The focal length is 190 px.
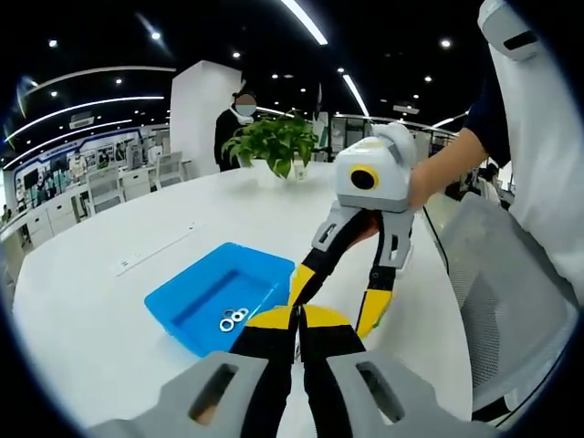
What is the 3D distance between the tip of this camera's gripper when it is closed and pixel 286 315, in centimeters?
2.1

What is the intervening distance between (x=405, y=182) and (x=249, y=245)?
314mm

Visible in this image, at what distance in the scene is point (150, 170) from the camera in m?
2.02

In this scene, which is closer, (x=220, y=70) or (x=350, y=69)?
(x=220, y=70)

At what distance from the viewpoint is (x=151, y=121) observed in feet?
13.30

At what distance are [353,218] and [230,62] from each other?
161.20 inches

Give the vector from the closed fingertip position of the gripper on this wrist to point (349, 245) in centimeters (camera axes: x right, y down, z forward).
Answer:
(5.4, -3.1, 8.9)

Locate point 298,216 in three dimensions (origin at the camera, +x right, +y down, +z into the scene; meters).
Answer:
(0.008, -0.008, 0.530)

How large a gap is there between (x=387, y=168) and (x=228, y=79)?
12.843ft

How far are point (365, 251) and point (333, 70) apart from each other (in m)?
4.43

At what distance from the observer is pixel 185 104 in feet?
8.26

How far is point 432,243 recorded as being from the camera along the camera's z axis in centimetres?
39.3

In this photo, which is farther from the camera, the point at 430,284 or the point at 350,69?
the point at 350,69

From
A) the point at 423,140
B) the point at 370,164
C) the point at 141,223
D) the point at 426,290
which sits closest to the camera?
the point at 370,164

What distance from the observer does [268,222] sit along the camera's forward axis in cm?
49.0

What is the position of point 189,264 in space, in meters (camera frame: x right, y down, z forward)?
(-0.195, 0.082, 0.307)

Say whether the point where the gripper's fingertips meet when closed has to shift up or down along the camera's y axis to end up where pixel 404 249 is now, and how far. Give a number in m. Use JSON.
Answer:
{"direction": "up", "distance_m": 0.032}

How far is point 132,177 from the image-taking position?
66.93 inches

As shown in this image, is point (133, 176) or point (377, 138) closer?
point (377, 138)

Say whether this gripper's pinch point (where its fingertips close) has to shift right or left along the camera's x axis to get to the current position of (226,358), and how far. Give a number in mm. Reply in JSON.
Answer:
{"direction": "left", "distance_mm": 28}

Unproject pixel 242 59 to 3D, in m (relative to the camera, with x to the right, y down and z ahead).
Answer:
(-1.060, -3.145, 2.707)

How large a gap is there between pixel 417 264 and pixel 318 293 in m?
0.21

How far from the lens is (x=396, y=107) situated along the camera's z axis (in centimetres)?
440.1

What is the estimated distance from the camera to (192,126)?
2.56 m

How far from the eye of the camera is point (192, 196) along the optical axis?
2.307ft

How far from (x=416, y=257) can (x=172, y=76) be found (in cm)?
478.1

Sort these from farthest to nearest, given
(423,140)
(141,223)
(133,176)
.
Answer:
(423,140) → (133,176) → (141,223)
